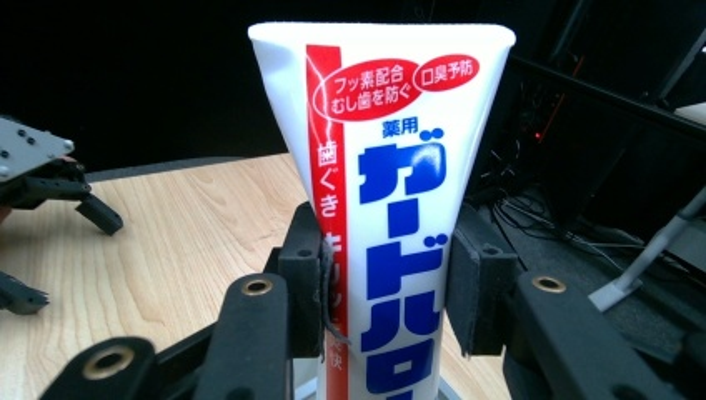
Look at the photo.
Give me the range from the camera to the spot at column 513, row 124. [centimeters] Roughly is fine.
171 centimetres.
When you look at this picture and think about how far things are from the camera, which would you say is nearer, the tabletop at column 165, row 242 or the tube at column 392, row 200?
The tube.
For the spot at column 560, row 330 and the spot at column 530, row 50, whose distance to the camera is larger?
The spot at column 530, row 50.
The spot at column 388, row 225 vs the spot at column 180, row 202: is the first one nearer the camera?
Yes.
How far is the spot at column 363, row 367 from where the picture was taken in centimeters? Roughly is fine.
9 centimetres.
What is the Euclidean distance between the spot at column 560, row 330 and the tabletop at column 165, row 242 in centimeters? Roughly is fine.
38 centimetres.
what is distance of the spot at column 546, row 69 to the camera
[centimeters] Roughly is fine.
97 centimetres.
